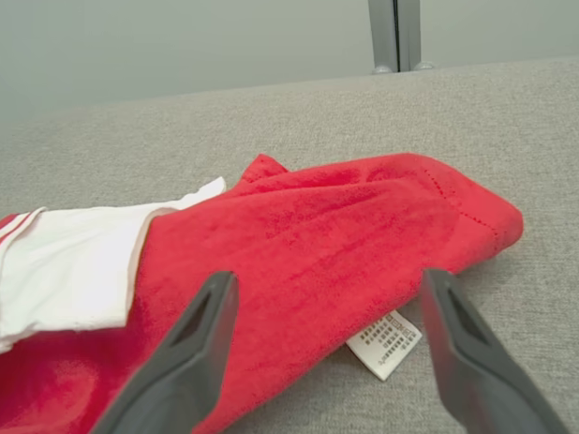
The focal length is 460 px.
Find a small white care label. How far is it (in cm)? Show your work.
Pixel: (385, 344)
Edges: (363, 364), (407, 319)
Size in the image = √((407 − 363)² + (364 − 319)²) = 63 px
True size ≈ 2.6 cm
Distance from the camera = focal length × true size / size in the image = 460 × 2.6 / 63 = 19.0 cm
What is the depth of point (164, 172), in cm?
31.8
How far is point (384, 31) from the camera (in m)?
0.714
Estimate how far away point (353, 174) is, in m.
0.197
